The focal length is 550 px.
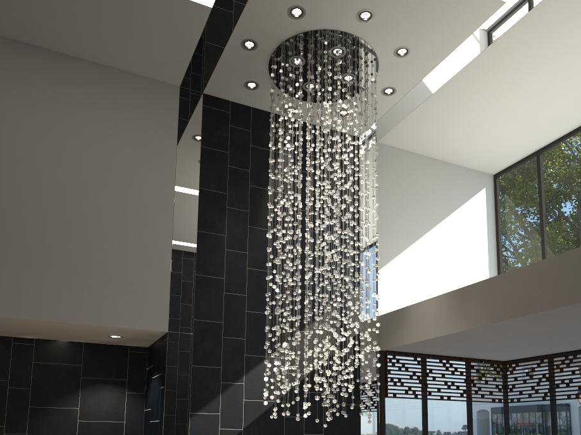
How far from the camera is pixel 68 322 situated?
588 cm

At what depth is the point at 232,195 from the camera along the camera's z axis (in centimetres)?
727

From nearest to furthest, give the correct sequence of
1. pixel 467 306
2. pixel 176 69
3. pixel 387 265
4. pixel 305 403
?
1. pixel 305 403
2. pixel 467 306
3. pixel 176 69
4. pixel 387 265

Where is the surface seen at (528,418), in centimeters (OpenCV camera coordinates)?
(351, 289, 755)

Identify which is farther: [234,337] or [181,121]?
[181,121]

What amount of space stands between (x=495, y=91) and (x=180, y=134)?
157 inches

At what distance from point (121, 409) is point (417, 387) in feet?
13.4

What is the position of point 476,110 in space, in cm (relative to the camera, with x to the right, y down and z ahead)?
(248, -137, 783)

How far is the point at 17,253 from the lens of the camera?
234 inches

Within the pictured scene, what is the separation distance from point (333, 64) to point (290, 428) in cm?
441

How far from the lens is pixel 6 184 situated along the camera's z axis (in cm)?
616

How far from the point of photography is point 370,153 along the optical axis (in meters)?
8.48

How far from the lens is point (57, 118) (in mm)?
6672

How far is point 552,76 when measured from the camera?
7155 mm

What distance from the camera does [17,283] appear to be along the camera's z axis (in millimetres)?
5826

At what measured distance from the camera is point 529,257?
27.3ft

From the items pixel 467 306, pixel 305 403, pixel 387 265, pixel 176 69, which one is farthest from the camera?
pixel 387 265

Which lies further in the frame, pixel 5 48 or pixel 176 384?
pixel 5 48

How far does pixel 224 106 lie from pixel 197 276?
2.34 meters

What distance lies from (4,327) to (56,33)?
3292 millimetres

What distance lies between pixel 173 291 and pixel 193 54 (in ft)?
8.95

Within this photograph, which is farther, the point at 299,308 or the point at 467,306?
the point at 299,308

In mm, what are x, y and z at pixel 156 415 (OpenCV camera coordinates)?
(-1629, 2349, 6266)
